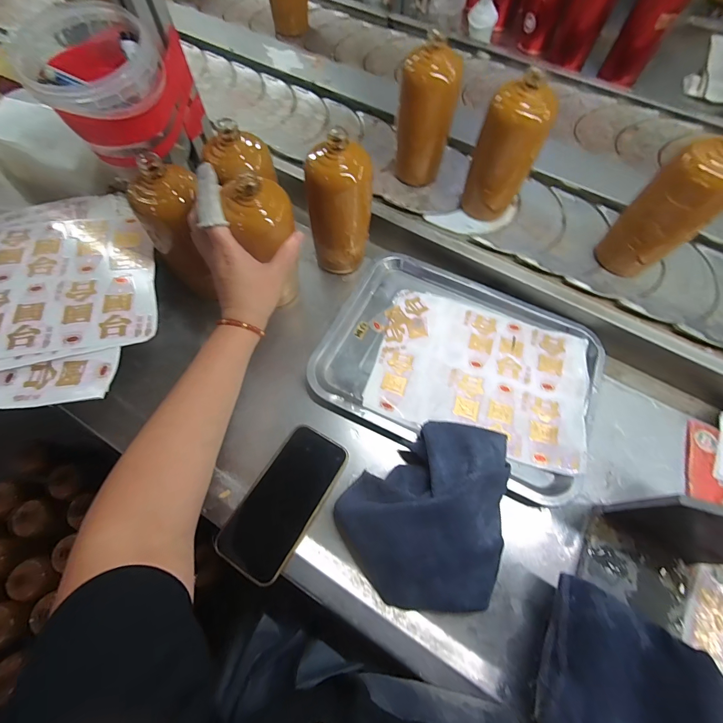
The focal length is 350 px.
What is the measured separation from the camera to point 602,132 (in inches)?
25.67

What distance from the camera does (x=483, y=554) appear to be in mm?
353

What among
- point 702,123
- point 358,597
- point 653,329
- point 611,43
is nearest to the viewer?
point 358,597

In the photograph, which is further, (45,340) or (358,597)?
(45,340)

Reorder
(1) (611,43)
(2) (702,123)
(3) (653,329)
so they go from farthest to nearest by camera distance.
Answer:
(1) (611,43)
(2) (702,123)
(3) (653,329)

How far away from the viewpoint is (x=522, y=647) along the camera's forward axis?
345 millimetres

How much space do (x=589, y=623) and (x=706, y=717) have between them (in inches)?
4.42

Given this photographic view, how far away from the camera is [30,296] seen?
1.360 ft

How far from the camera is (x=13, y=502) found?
85.7 centimetres

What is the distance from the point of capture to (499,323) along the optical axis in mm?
505

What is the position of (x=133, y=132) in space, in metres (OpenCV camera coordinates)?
(-0.273, -0.275, 0.417)

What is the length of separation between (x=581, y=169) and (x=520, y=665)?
2.334 feet

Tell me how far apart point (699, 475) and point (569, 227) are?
38.5cm

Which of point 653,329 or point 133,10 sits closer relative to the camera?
point 133,10

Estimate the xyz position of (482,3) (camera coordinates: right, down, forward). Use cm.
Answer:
(24.4, -72.1, 70.1)

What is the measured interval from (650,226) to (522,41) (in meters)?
0.676

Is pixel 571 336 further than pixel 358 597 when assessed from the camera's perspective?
Yes

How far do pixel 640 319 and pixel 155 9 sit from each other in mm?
706

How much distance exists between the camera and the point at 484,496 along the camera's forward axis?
361mm

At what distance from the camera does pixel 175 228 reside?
409 mm

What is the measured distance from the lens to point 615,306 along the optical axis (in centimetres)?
49.3

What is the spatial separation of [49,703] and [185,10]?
1209 millimetres

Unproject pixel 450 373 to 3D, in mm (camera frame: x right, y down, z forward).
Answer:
(120, 16, 470)
